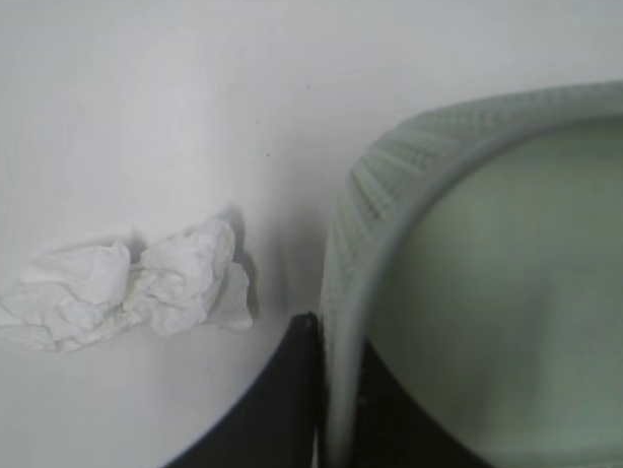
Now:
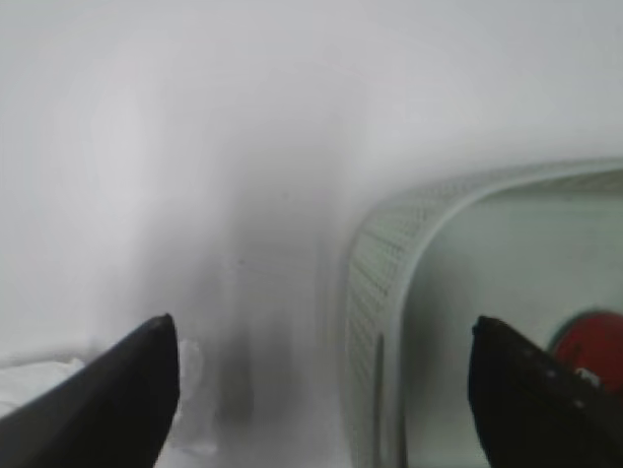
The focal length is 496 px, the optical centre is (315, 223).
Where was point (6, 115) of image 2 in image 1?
[37, 14]
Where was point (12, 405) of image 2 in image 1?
[61, 283]
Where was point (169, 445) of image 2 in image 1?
[209, 319]
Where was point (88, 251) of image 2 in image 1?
[122, 144]
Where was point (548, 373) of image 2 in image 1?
on the gripper
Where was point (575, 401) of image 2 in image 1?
on the gripper
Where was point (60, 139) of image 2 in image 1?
[87, 35]
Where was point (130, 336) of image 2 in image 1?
on the gripper
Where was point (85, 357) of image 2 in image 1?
[128, 247]
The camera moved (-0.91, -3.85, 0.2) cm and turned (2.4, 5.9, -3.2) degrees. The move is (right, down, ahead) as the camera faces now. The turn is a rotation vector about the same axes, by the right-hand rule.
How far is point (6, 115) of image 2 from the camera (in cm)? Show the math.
In image 1: (37, 14)
Lens distortion: small
Without the rotation = (37, 14) rotated by (-2.4, -5.9, 3.2) degrees = (-16, 8)
Disparity in y = 8 - 115 = -107 px
Pixels from centre = 8 - 223 = -215 px
Depth = (focal length * move down - pixels from centre * move ahead) / disparity = (496 * (-3.85) - (-215) * 0.2) / (-107) = (-1909.6 - (-43)) / (-107) = -1866.6 / (-107) = 17.4 cm
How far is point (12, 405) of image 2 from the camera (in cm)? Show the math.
In image 1: (61, 283)
Lens distortion: small
Without the rotation = (61, 283) rotated by (-2.4, -5.9, 3.2) degrees = (-13, 292)
Disparity in y = 292 - 405 = -113 px
Pixels from centre = 292 - 223 = 69 px
Depth = (focal length * move down - pixels from centre * move ahead) / disparity = (496 * (-3.85) - 69 * 0.2) / (-113) = (-1909.6 - 13.8) / (-113) = -1923.4 / (-113) = 17.0 cm
